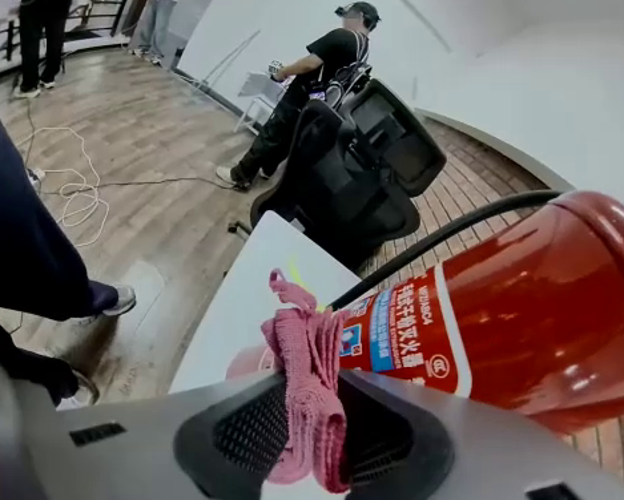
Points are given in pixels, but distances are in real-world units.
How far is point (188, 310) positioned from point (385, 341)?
1061mm

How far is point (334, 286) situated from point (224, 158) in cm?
163.5

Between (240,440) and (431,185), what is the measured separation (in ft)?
4.280

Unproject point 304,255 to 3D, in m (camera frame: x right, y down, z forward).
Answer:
(-0.020, 0.015, 0.507)

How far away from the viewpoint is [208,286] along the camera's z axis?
1017mm

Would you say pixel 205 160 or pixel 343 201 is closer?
pixel 343 201

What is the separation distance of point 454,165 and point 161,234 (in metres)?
1.687

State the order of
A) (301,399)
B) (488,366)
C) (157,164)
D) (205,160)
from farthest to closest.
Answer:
(205,160) → (157,164) → (301,399) → (488,366)

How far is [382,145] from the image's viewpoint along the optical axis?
0.448 m

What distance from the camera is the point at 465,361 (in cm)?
6.4

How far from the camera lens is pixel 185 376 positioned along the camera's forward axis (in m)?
0.226

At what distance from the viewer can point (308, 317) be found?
0.101 metres

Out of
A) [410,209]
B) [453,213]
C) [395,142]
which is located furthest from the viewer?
[453,213]

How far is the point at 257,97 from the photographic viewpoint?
168.3 cm

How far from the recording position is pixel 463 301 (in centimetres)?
7.8

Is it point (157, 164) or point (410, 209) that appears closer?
point (410, 209)

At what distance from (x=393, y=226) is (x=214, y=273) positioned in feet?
3.147

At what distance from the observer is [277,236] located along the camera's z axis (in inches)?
18.94

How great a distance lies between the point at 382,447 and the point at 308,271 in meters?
0.435

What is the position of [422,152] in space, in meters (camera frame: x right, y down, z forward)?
(0.275, -0.252, 0.450)

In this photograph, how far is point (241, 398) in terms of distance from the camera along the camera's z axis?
0.211 feet

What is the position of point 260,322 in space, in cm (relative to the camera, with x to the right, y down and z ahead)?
(-9.5, 13.1, 34.6)
